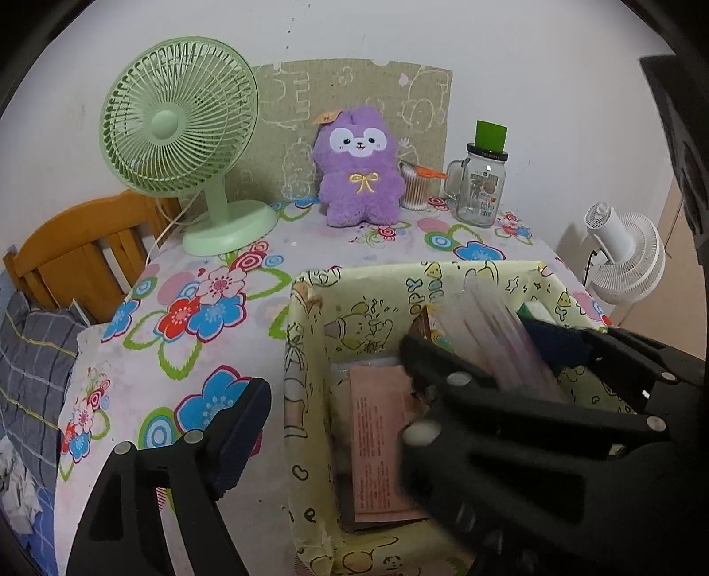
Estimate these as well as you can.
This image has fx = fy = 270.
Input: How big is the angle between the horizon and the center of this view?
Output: 40 degrees
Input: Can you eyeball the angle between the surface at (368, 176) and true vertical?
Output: 32 degrees
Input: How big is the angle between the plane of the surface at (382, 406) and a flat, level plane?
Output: 2 degrees
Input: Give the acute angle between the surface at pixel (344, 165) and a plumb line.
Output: 31 degrees
